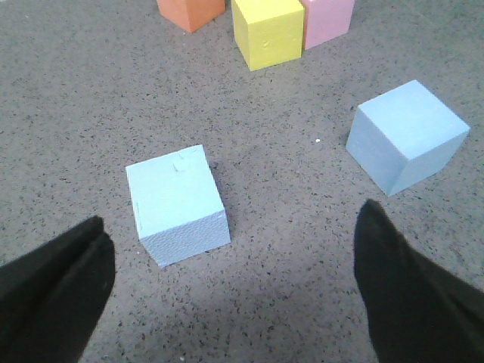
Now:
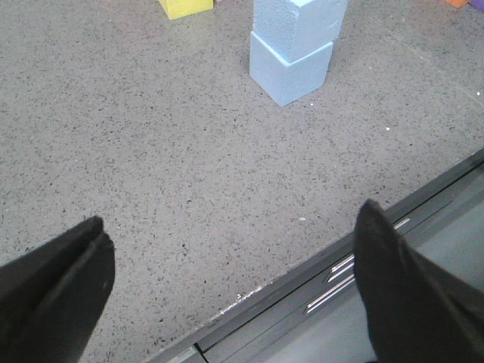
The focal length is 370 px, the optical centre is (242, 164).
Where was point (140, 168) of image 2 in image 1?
[211, 268]
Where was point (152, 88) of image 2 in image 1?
[228, 158]
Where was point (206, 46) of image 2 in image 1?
[292, 106]
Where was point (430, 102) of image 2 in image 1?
out of view
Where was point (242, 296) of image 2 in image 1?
out of view
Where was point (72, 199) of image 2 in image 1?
[132, 304]
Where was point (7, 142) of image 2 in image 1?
[64, 219]
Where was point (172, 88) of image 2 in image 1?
[251, 161]
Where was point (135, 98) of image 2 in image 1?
hidden
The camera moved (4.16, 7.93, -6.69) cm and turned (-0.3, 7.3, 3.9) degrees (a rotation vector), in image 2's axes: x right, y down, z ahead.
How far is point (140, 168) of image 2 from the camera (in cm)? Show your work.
Match in image 1: (211, 268)
Lens distortion: small
Without the rotation = (211, 268) rotated by (0.3, -7.3, -3.9) degrees = (170, 271)
Shift in y = 271 - 168 = 103 px
Pixels from centre = 271 - 164 = 107 px
Depth = (focal length * move down - pixels from centre * move ahead) / shift = (370 * 7.93 - 107 * (-6.69)) / 103 = (2934.1 - (-715.83)) / 103 = 3649.93 / 103 = 35.4 cm
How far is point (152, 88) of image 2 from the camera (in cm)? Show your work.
Match in image 1: (228, 158)
Lens distortion: small
Without the rotation = (228, 158) rotated by (0.3, -7.3, -3.9) degrees = (180, 159)
Shift in y = 159 - 88 = 71 px
Pixels from centre = 159 - 164 = -5 px
Depth = (focal length * move down - pixels from centre * move ahead) / shift = (370 * 7.93 - (-5) * (-6.69)) / 71 = (2934.1 - 33.45) / 71 = 2900.65 / 71 = 40.9 cm
